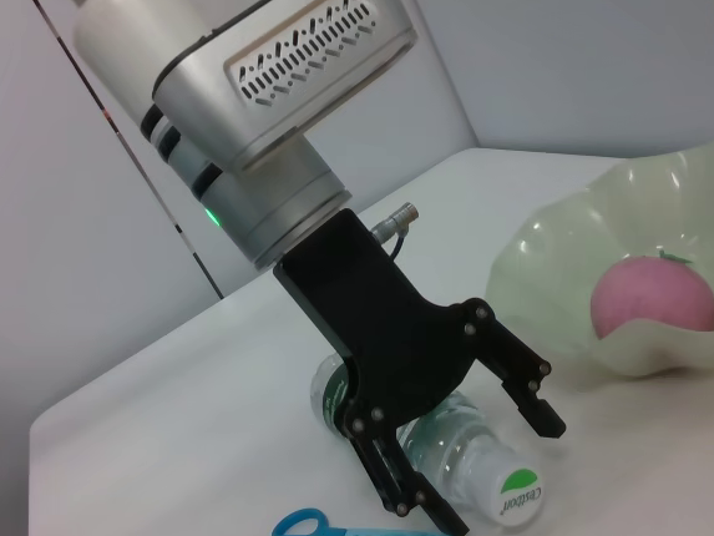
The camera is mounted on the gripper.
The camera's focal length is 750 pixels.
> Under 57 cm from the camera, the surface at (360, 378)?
Yes
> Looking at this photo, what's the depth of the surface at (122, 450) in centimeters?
~64.1 cm
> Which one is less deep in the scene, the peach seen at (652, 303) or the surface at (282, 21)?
The surface at (282, 21)
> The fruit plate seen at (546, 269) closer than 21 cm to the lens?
No
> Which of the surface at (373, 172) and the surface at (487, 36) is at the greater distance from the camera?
The surface at (373, 172)
